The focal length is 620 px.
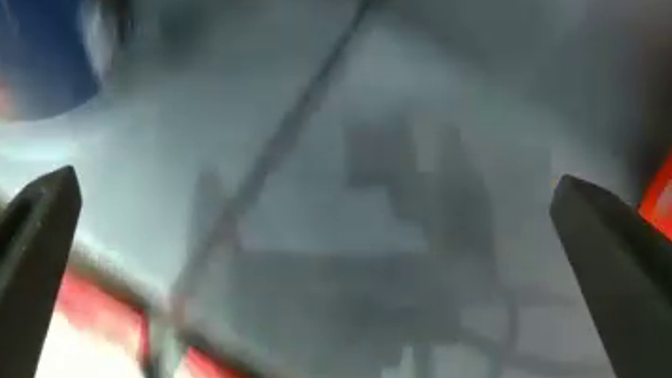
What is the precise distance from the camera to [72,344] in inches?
8.12

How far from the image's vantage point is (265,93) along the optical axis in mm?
222

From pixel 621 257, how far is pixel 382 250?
0.382 ft

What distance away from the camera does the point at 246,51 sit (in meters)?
0.224

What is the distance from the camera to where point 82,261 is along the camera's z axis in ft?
0.669

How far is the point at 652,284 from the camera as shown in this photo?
9.6cm

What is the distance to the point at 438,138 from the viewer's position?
0.226 m

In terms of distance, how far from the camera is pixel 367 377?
206 millimetres

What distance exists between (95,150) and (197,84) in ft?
0.141

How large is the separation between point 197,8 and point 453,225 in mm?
122

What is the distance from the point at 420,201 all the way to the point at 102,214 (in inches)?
4.35

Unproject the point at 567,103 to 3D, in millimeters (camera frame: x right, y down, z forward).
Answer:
(84, -31, 236)

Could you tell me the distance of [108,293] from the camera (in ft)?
0.669

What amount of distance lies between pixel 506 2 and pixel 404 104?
0.058 m

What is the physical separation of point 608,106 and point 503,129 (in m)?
0.042

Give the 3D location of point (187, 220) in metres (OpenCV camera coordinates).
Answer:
(-0.051, 0.011, 0.209)

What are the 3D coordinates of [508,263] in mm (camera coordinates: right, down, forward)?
(59, 26, 220)

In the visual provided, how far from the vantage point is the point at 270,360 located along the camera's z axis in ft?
0.667
